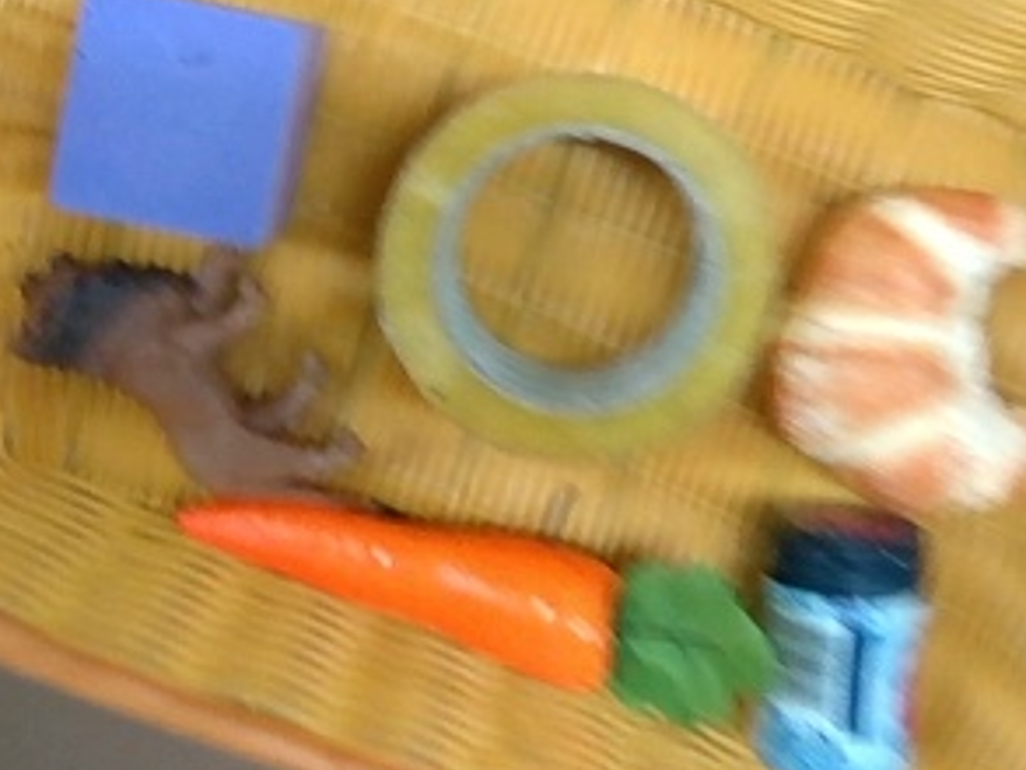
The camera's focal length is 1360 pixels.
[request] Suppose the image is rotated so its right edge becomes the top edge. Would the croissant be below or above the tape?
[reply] above
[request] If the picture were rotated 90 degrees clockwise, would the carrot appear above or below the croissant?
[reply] above
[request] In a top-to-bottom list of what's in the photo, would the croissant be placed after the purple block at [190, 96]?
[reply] yes
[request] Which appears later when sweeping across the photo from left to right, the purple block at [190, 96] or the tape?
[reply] the tape
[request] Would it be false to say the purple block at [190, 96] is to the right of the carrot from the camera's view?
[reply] yes
